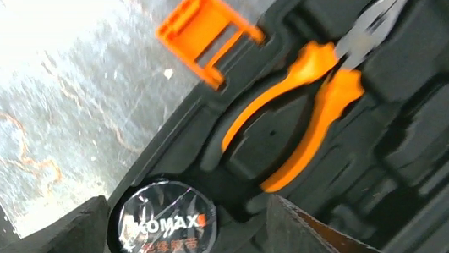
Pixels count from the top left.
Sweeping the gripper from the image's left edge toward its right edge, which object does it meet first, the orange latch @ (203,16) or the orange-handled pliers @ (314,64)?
The orange latch
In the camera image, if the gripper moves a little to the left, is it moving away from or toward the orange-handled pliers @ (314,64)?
Away from
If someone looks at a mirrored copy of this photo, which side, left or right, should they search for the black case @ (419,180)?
Left
